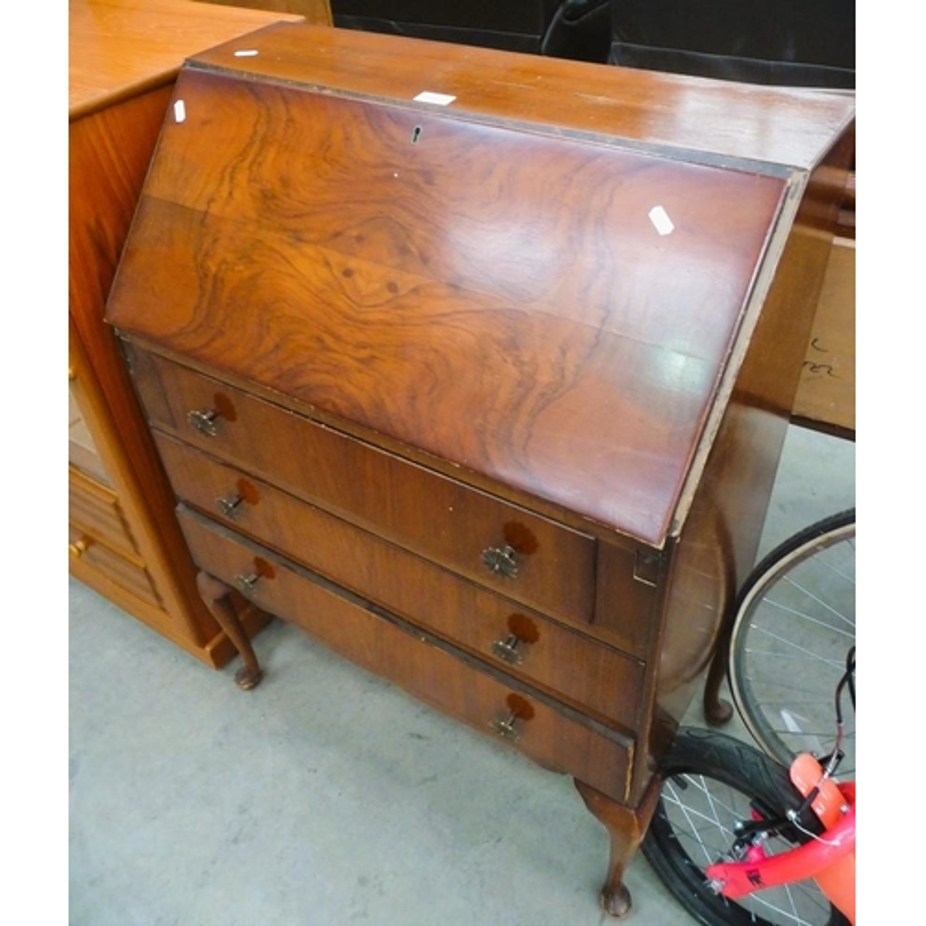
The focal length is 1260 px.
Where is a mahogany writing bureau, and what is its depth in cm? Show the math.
Location: (478, 365)
Edge pixels: (293, 25), (626, 906)
Size in the image = √((626 − 293)² + (906 − 25)²) = 942 px
Actual size ≈ 101.1 cm
Depth = focal length × actual size / size in the image = 1260 × 101.1 / 942 = 135.2 cm
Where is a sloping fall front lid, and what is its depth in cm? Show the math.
Location: (463, 254)
Edge pixels: (147, 182), (741, 315)
Size in the image = √((741 − 147)² + (315 − 182)²) = 609 px
Actual size ≈ 63.7 cm
Depth = focal length × actual size / size in the image = 1260 × 63.7 / 609 = 131.8 cm
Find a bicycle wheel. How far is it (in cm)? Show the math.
Location: (797, 643)
Edge pixels: (782, 763), (813, 525)
Size in the image = √((813 − 782)² + (763 − 525)²) = 240 px
Actual size ≈ 37.0 cm
Depth = focal length × actual size / size in the image = 1260 × 37.0 / 240 = 194.2 cm
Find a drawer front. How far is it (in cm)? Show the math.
Location: (412, 586)
Edge pixels: (156, 437), (638, 700)
Size in the image = √((638 − 156)² + (700 − 437)²) = 549 px
Actual size ≈ 64.1 cm
Depth = focal length × actual size / size in the image = 1260 × 64.1 / 549 = 147.1 cm
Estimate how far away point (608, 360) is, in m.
1.224
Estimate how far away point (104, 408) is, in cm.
164.2
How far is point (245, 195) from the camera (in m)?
1.457
